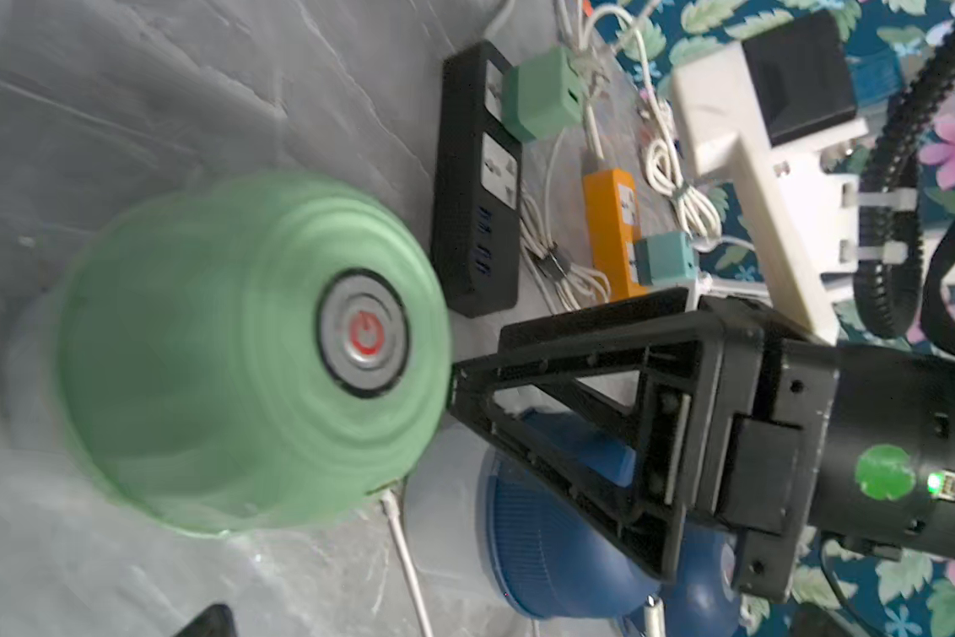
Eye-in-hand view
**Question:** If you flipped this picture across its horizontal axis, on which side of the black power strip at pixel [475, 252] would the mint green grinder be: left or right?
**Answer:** left

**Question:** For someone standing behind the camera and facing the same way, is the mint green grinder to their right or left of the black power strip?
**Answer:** left

